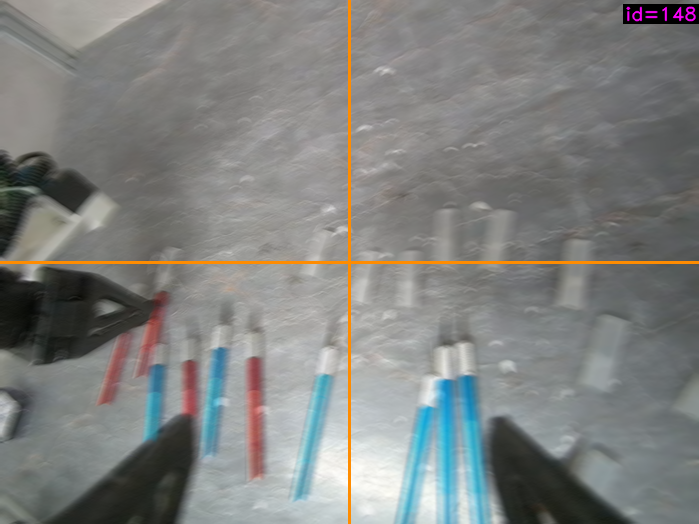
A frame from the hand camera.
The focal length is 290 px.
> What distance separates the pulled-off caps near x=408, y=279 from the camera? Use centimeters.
Its depth is about 22.5 cm.
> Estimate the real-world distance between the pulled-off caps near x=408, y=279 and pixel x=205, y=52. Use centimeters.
Around 39.2 cm, point to point.
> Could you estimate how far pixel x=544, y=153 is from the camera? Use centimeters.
20.8 cm or so.
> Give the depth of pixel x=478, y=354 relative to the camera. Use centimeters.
Approximately 20.5 cm.
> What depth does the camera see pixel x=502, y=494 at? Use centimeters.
Looks like 8.6 cm.
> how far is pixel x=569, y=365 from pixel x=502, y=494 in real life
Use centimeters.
roughly 13.4 cm
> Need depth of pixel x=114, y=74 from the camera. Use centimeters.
Around 47.6 cm.
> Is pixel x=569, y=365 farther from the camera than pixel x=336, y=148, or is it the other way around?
Pixel x=336, y=148 is more distant.
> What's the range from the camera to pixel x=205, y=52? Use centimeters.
Maybe 38.4 cm.
